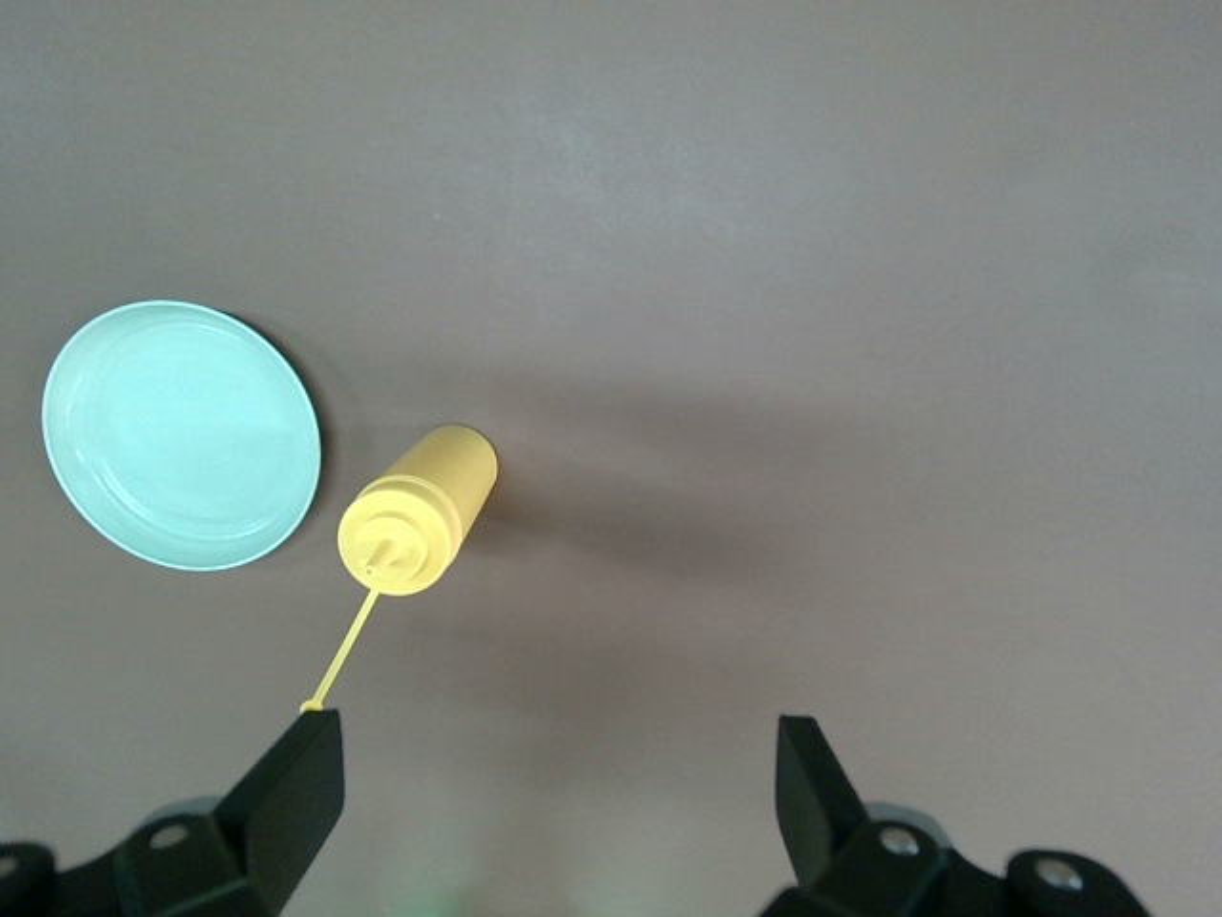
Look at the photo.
Determine the physical width of the mint-green plate. Report lengths in mm. A rough figure will do.
200 mm.
